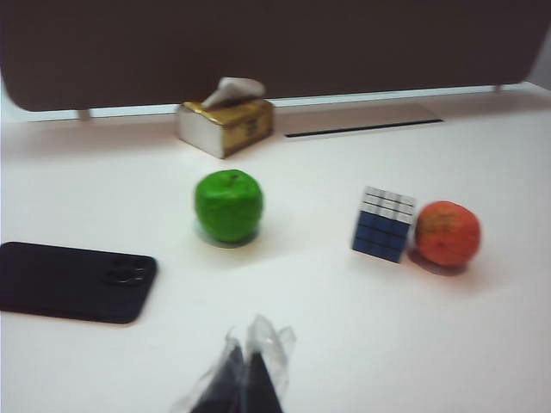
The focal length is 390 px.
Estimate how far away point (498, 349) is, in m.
0.369
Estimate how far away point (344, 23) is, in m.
0.742
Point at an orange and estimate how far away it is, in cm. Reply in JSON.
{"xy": [446, 228], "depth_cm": 41.6}
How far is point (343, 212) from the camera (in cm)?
52.3
